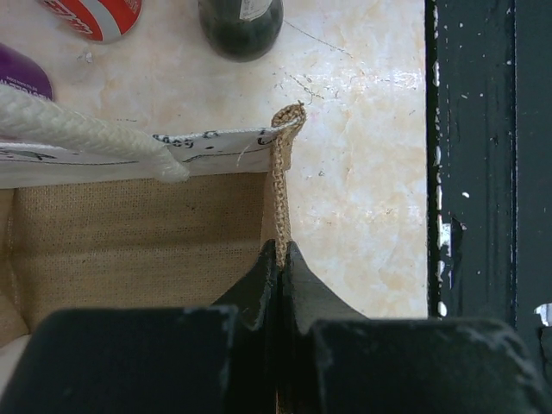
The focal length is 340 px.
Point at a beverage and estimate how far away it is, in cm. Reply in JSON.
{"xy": [240, 28], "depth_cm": 21.4}
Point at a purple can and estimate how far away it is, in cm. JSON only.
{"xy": [21, 73], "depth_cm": 22.5}
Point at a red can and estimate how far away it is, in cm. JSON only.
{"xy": [102, 21], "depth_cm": 22.6}
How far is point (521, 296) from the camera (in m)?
0.270
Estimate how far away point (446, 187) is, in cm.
26.9
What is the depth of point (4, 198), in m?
0.238
